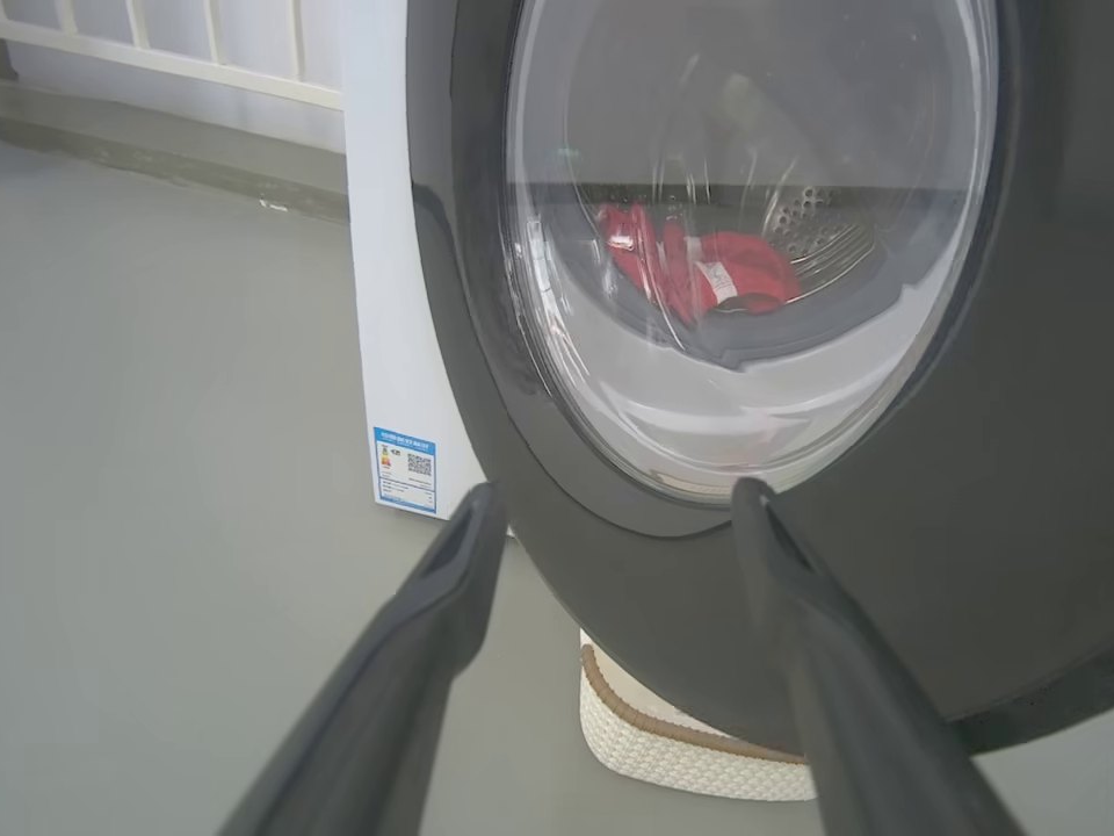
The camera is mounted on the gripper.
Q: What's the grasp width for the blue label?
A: ~2.8 inches
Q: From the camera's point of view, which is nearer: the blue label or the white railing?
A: the blue label
